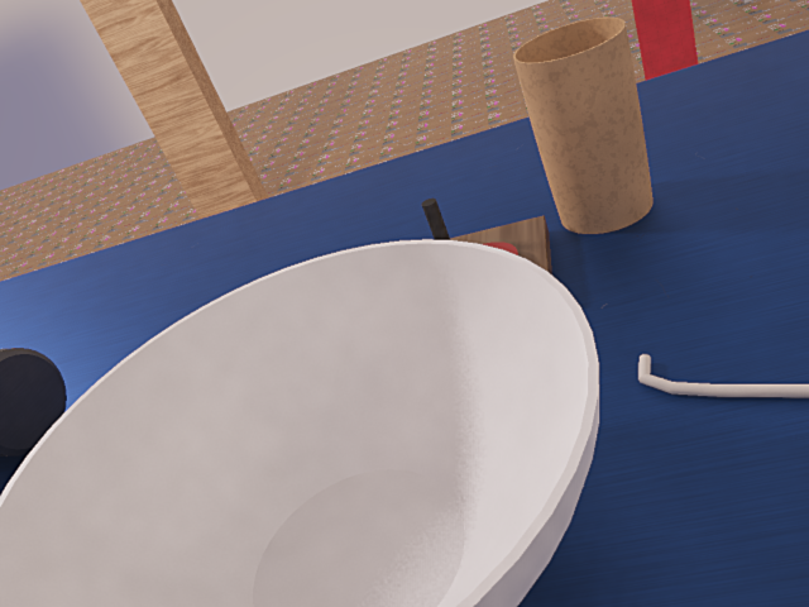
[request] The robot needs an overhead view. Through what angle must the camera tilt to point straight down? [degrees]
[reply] Approx. 60 degrees.
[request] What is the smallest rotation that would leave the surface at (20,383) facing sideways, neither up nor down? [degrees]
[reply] Approx. 0 degrees.
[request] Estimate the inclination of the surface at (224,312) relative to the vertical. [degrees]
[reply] Approx. 10 degrees.
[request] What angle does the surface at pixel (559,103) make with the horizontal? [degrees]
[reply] Approx. 89 degrees.
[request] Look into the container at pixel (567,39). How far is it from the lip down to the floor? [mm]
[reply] Approx. 108 mm.
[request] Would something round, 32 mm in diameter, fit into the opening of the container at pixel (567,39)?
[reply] Yes.
